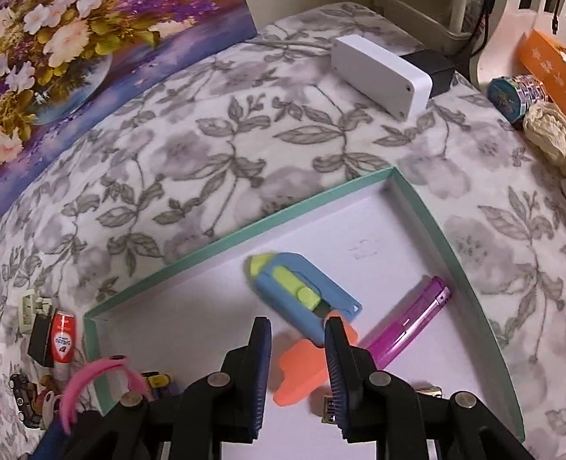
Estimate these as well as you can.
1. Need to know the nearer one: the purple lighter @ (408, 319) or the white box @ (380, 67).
It's the purple lighter.
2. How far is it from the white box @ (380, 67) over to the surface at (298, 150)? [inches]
4.4in
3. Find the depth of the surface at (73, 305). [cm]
Close to 24.0cm.
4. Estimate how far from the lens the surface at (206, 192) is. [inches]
The depth is 9.9in.
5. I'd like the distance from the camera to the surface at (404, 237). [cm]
The surface at (404, 237) sits about 20.1cm away.
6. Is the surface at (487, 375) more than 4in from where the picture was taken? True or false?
True
